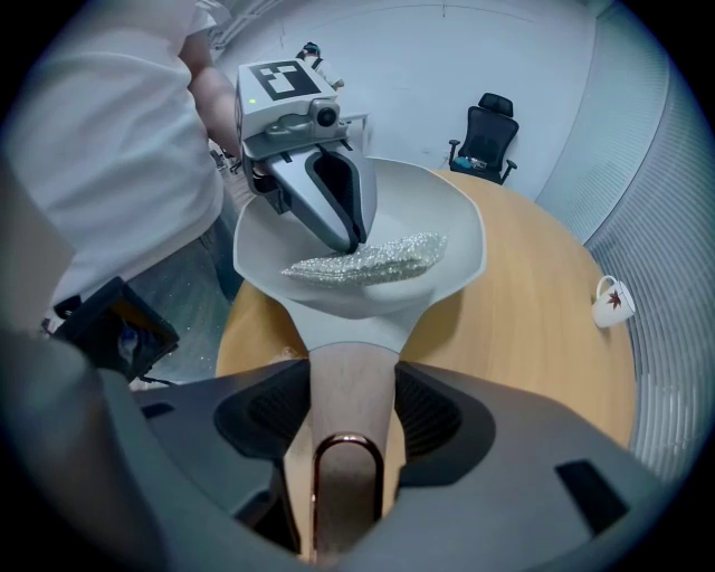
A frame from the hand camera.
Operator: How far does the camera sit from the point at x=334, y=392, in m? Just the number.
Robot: 0.075
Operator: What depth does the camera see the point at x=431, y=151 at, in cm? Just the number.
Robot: 175.9
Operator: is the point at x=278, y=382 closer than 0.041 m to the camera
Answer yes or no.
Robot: No.
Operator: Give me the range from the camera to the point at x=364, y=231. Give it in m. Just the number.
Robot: 0.129
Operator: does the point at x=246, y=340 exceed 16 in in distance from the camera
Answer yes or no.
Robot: No.
